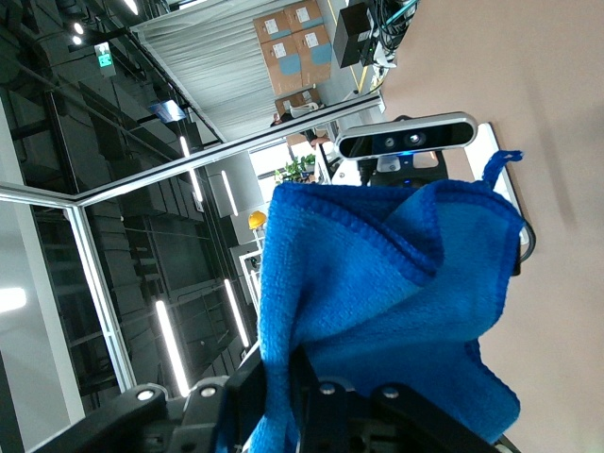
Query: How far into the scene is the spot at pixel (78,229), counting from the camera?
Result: 1.323 metres.
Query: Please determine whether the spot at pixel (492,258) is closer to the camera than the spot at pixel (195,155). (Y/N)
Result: Y.
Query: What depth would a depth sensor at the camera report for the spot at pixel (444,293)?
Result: 0.146 metres.
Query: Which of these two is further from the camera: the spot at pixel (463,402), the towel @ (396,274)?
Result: The spot at pixel (463,402).
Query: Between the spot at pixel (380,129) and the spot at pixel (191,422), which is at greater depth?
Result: The spot at pixel (380,129).
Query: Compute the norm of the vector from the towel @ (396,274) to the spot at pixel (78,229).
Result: 1.470 metres.
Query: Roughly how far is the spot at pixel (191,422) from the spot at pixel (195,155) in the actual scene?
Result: 1.360 metres.
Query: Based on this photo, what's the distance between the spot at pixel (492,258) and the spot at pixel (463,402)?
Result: 0.061 metres.
